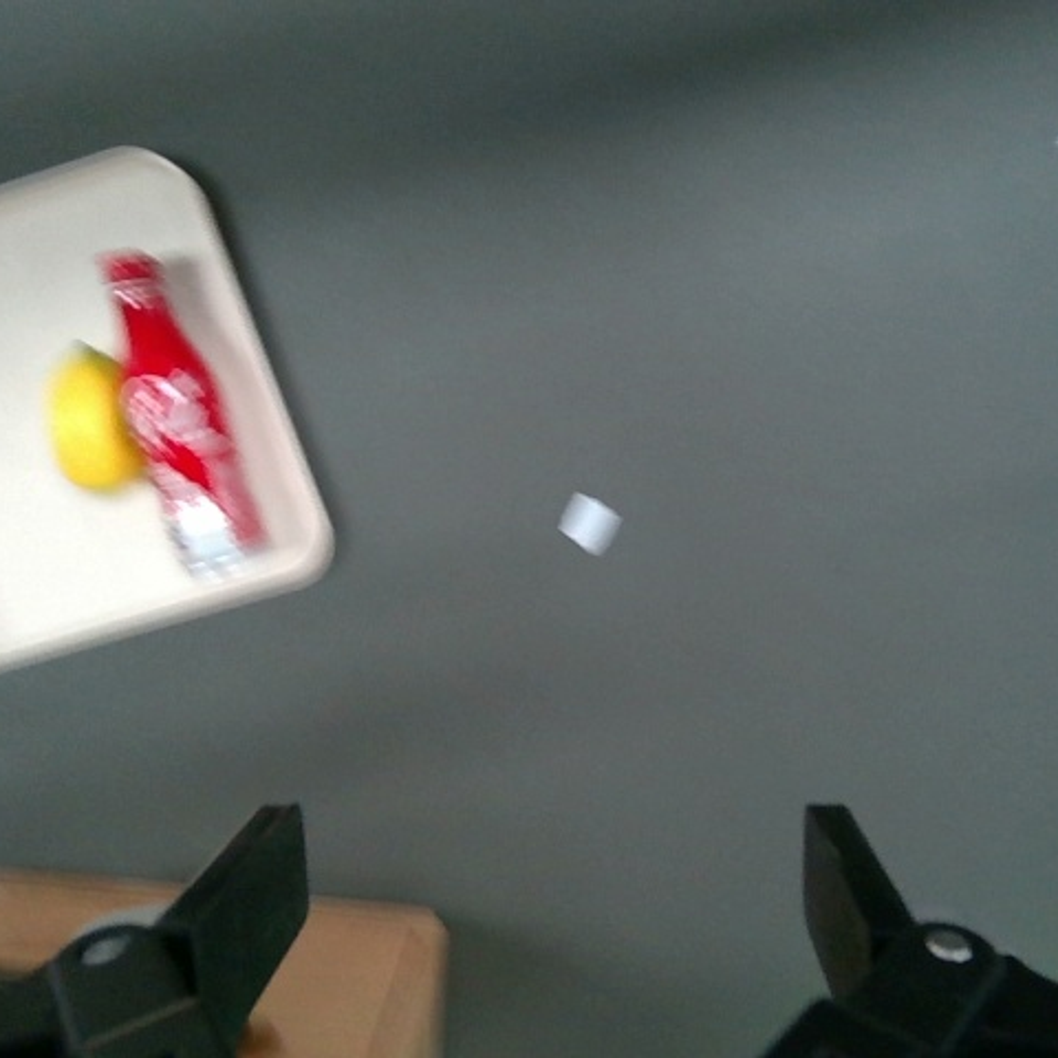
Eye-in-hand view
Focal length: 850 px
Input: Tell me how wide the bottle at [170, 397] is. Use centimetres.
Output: Approx. 4.8 centimeters
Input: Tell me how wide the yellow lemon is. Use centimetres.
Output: Approx. 4.1 centimeters
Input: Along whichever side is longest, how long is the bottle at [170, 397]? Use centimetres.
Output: Approx. 18.8 centimeters
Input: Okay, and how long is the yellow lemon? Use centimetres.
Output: Approx. 7.7 centimeters
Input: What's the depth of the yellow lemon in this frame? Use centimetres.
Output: Approx. 46.2 centimeters
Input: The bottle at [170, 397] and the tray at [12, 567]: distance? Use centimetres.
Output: Approx. 16.2 centimeters
